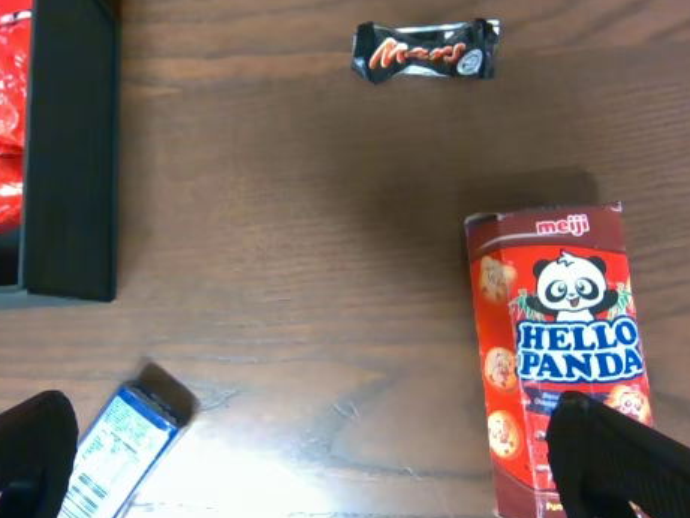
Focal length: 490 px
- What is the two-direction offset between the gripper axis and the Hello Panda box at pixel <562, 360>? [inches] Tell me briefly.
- Move 4.4in to the right and 2.5in down.
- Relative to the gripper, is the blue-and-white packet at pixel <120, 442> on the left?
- yep
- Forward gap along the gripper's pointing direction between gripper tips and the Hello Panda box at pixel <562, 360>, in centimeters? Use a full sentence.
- The approach depth from the fingertips to the Hello Panda box at pixel <562, 360> is about 10.6cm.
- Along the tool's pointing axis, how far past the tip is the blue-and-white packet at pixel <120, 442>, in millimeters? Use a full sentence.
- Counting only the direction the gripper points, the blue-and-white packet at pixel <120, 442> is ahead of the jaw tips by 109mm.
